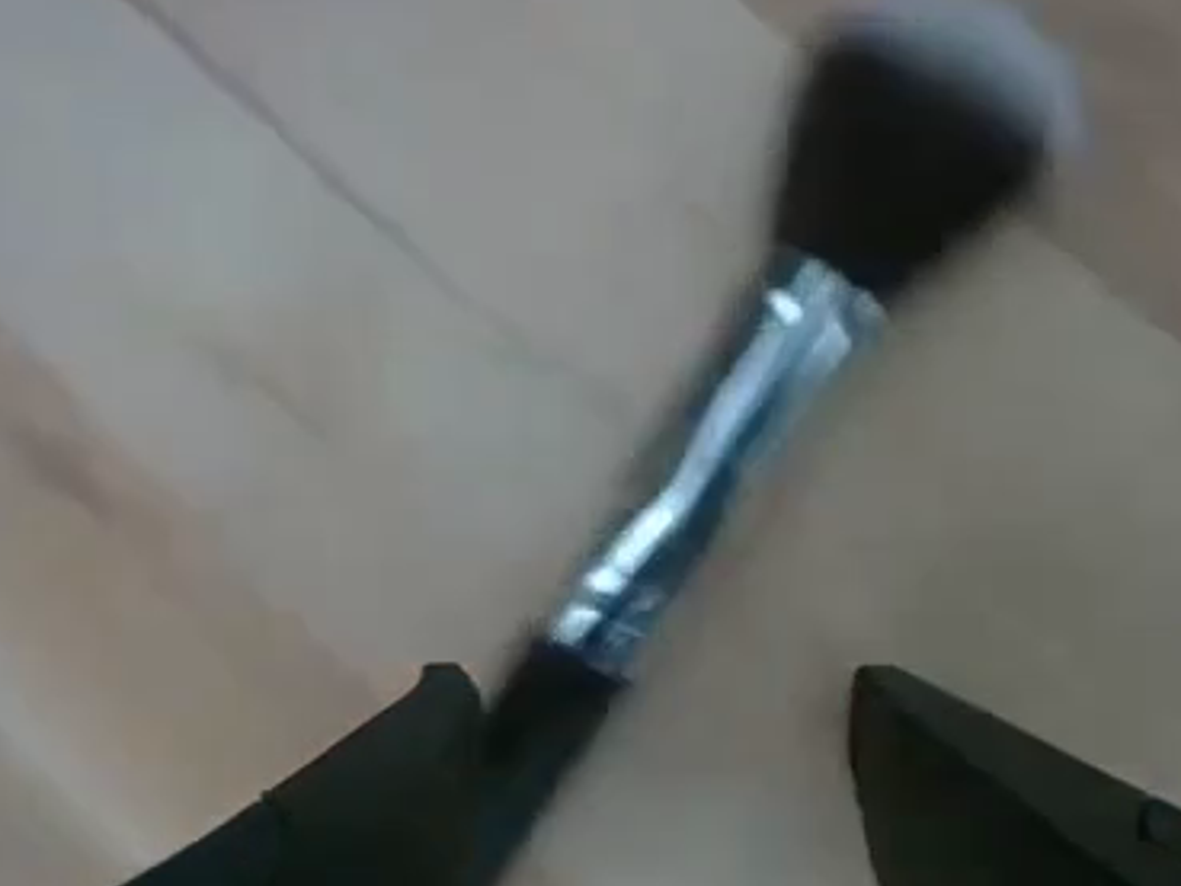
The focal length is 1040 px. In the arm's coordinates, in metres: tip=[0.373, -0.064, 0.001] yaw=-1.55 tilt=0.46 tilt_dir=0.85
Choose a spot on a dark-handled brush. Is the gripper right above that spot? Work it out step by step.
Dark-handled brush: at (702, 474)
Where the gripper would land: (710, 691)
Offset right in the image ≈ 0.000 m
Offset up in the image ≈ 0.025 m
Image right, in the arm's axes = (cos(yaw), sin(yaw)) = (cos(-1.55), sin(-1.55)) = (0.021, -1.000)
Image up, in the arm's axes = (-sin(yaw), cos(yaw)) = (1.000, 0.021)
Move = offset right · image right + offset up · image up = 0.000 · (0.021, -1.000) + 0.025 · (1.000, 0.021) = (0.025, 0.001) m
Target = tip + move = (0.373, -0.064) + (0.025, 0.001) = (0.398, -0.063) m
Length of the move = √(0.025² + 0.001²) = 0.025 m
Lined up (within 0.02 m)? 0.025 ≥ 0.02, so no
